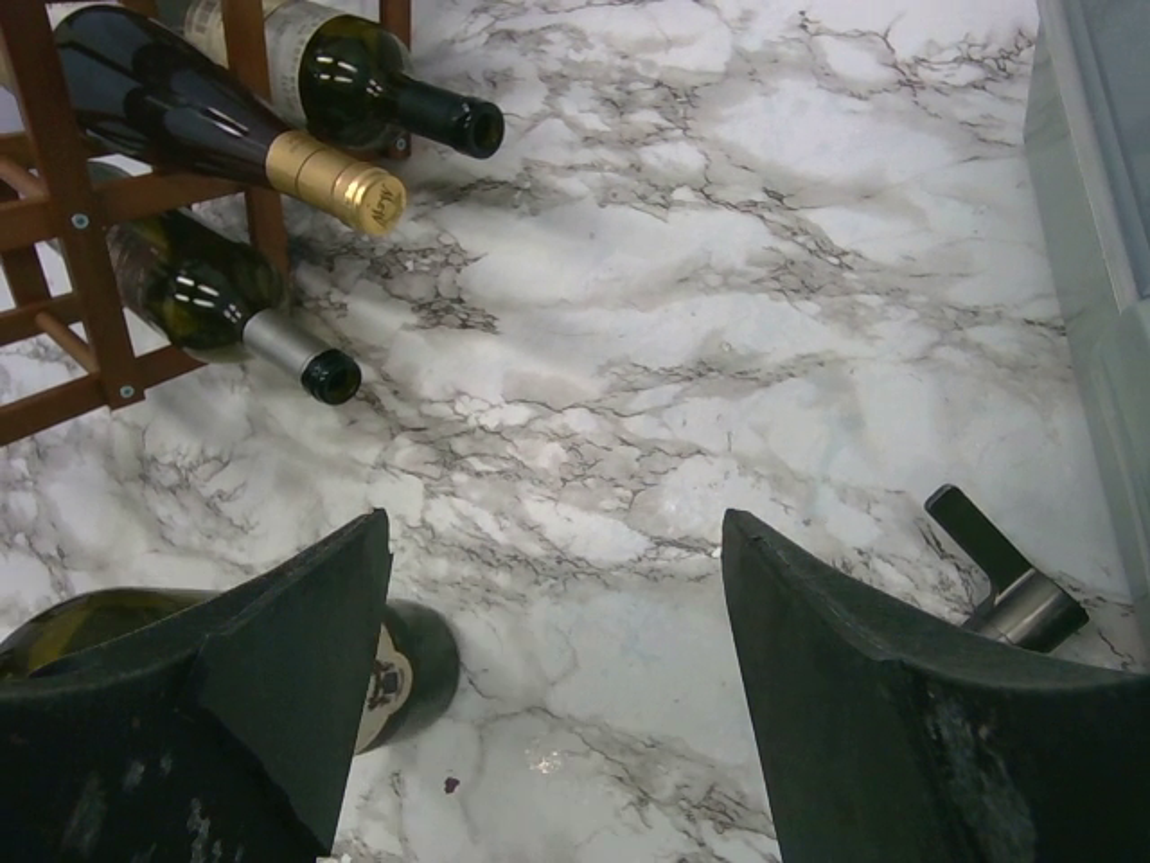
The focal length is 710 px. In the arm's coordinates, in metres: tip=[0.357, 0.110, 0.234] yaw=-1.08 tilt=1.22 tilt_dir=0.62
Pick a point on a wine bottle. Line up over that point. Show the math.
Wine bottle: at (198, 286)
Spot straight below the gripper: (727, 612)
Error right in the picture ~ -0.263 m
Error up in the picture ~ 0.179 m
Picture right, in the arm's axes = (cos(yaw), sin(yaw)) = (cos(-1.08), sin(-1.08)) = (0.471, -0.882)
Picture up, in the arm's axes = (-sin(yaw), cos(yaw)) = (0.882, 0.471)
Move = error right * picture right + error up * picture up = -0.263 * (0.471, -0.882) + 0.179 * (0.882, 0.471) = (0.034, 0.316) m
New position = tip + move = (0.357, 0.110) + (0.034, 0.316) = (0.391, 0.426) m
Distance to move = sqrt(0.034**2 + 0.316**2) = 0.318 m
Lined up to begin with (within 0.02 m)? 0.318 >= 0.02, so no
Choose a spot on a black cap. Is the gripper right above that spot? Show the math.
Black cap: at (333, 376)
Spot straight below the gripper: (727, 612)
Error right in the picture ~ -0.178 m
Error up in the picture ~ 0.118 m
Picture right, in the arm's axes = (cos(yaw), sin(yaw)) = (cos(-1.08), sin(-1.08)) = (0.471, -0.882)
Picture up, in the arm's axes = (-sin(yaw), cos(yaw)) = (0.882, 0.471)
Move = error right * picture right + error up * picture up = -0.178 * (0.471, -0.882) + 0.118 * (0.882, 0.471) = (0.020, 0.213) m
New position = tip + move = (0.357, 0.110) + (0.020, 0.213) = (0.377, 0.323) m
Distance to move = sqrt(0.020**2 + 0.213**2) = 0.214 m
Lined up (within 0.02 m)? 0.214 >= 0.02, so no
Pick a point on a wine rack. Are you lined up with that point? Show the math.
Wine rack: at (54, 202)
Spot straight below the gripper: (727, 612)
Error right in the picture ~ -0.288 m
Error up in the picture ~ 0.195 m
Picture right, in the arm's axes = (cos(yaw), sin(yaw)) = (cos(-1.08), sin(-1.08)) = (0.471, -0.882)
Picture up, in the arm's axes = (-sin(yaw), cos(yaw)) = (0.882, 0.471)
Move = error right * picture right + error up * picture up = -0.288 * (0.471, -0.882) + 0.195 * (0.882, 0.471) = (0.036, 0.346) m
New position = tip + move = (0.357, 0.110) + (0.036, 0.346) = (0.393, 0.456) m
Distance to move = sqrt(0.036**2 + 0.346**2) = 0.348 m
Lined up (within 0.02 m)? 0.348 >= 0.02, so no
